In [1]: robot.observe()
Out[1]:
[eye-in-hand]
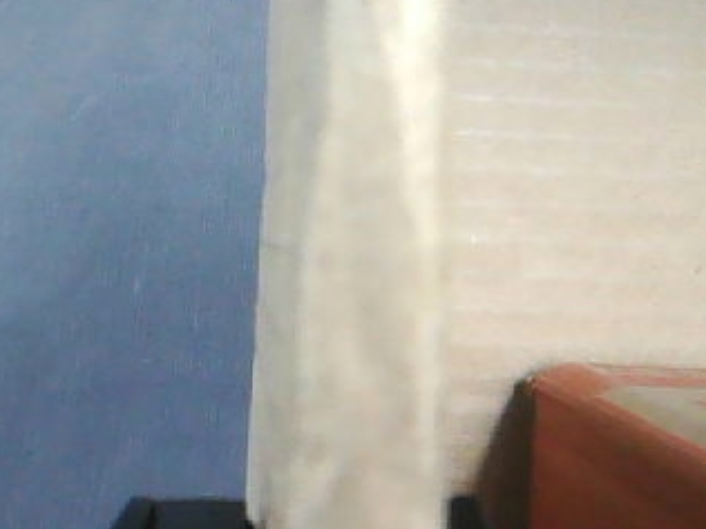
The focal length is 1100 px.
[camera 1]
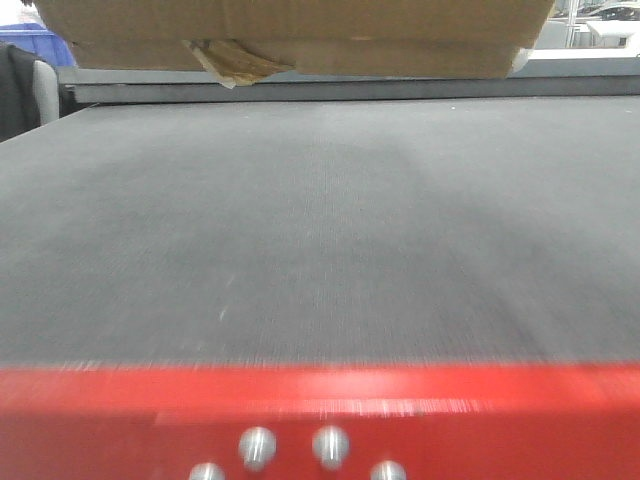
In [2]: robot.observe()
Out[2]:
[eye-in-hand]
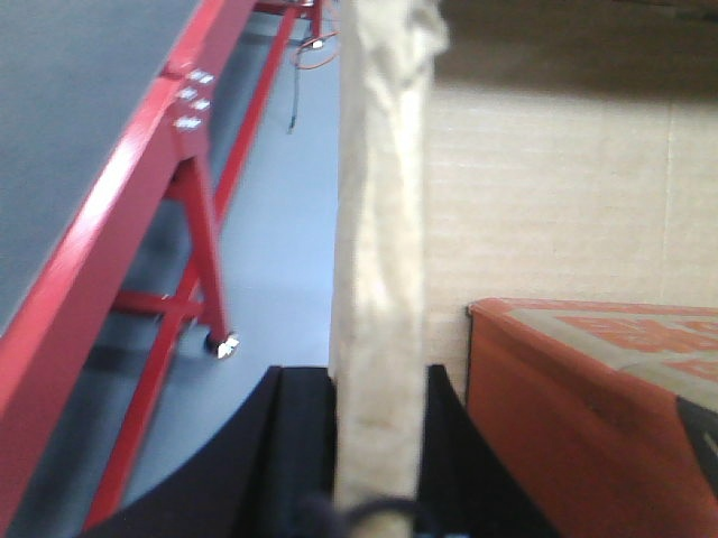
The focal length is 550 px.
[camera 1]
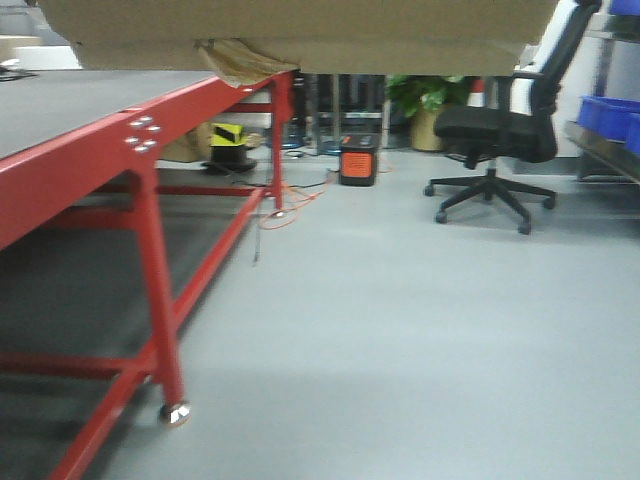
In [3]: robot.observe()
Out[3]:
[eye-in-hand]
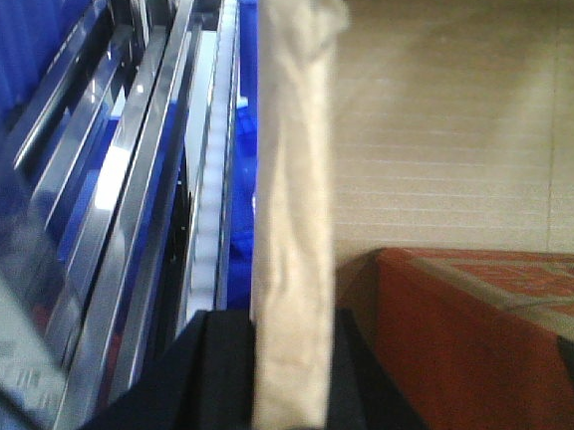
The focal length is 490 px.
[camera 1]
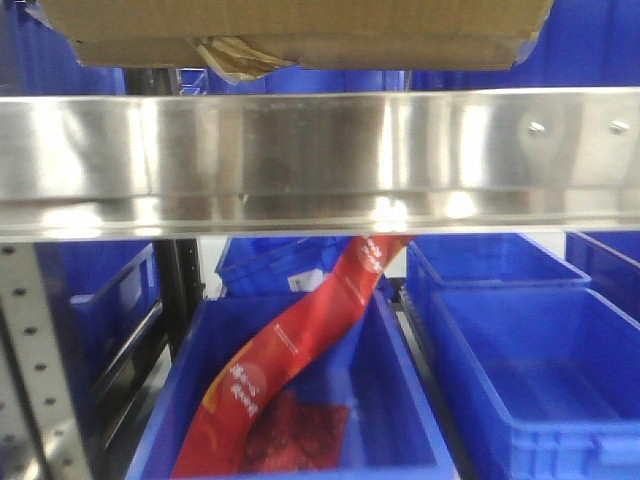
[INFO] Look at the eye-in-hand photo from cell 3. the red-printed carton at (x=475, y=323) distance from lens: 187 mm
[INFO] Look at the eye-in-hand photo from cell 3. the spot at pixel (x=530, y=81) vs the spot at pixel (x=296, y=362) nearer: The spot at pixel (x=296, y=362)
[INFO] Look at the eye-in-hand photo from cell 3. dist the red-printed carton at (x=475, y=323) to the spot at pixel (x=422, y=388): 73 mm
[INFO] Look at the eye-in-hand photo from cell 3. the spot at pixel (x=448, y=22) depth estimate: 265 mm
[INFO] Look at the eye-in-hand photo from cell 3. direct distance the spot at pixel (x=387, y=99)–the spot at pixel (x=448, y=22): 52 mm
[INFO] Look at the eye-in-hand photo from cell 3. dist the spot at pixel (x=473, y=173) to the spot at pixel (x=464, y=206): 19 mm
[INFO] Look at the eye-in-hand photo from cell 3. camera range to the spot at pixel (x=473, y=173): 274 mm
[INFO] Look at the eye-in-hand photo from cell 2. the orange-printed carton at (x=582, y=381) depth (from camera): 198 mm
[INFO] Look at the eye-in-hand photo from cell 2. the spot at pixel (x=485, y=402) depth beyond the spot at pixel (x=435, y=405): 156 mm
